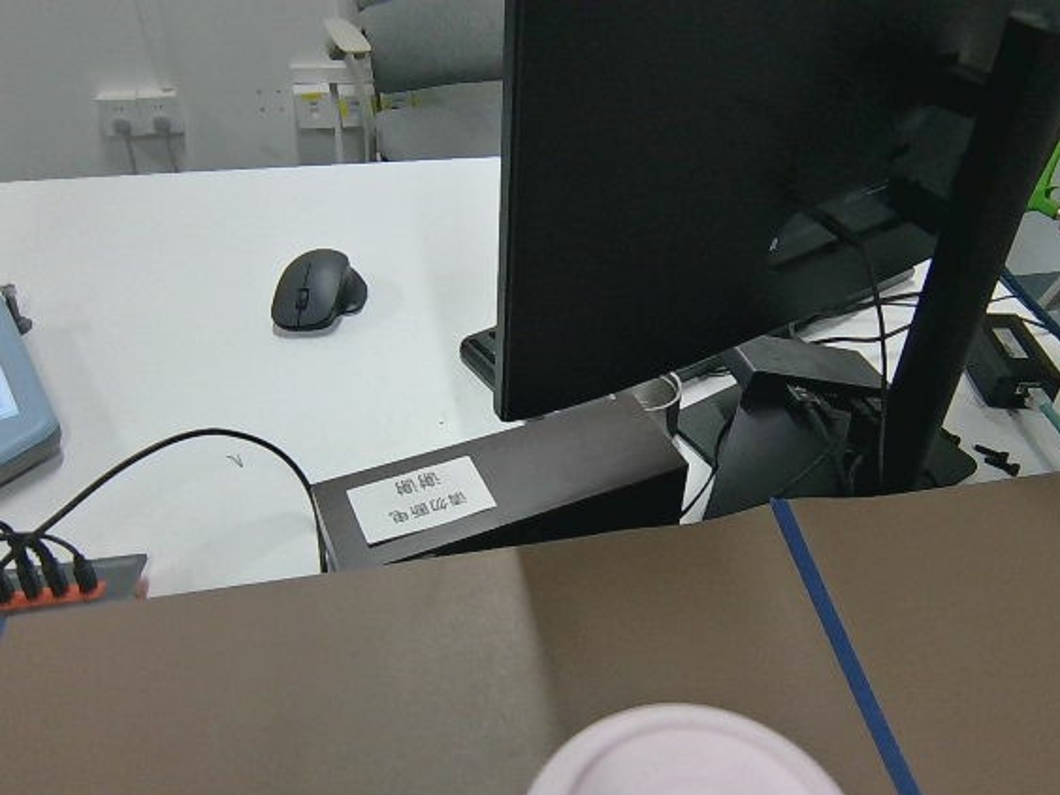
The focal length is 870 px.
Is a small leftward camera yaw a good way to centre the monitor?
no
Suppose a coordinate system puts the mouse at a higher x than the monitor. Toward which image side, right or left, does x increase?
left
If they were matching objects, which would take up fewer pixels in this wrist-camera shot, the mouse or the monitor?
the mouse
